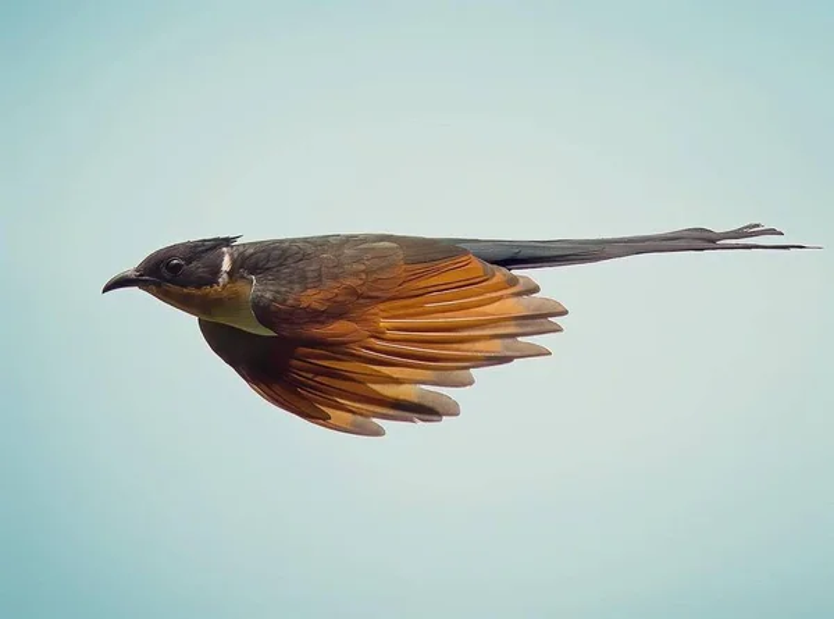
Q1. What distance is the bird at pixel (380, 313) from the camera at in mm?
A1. approximately 1082 mm

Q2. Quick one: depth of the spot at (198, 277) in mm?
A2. approximately 1101 mm

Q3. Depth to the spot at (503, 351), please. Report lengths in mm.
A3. approximately 1063 mm

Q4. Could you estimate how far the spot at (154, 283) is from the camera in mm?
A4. approximately 1106 mm

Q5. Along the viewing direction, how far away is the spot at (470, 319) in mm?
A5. approximately 1069 mm

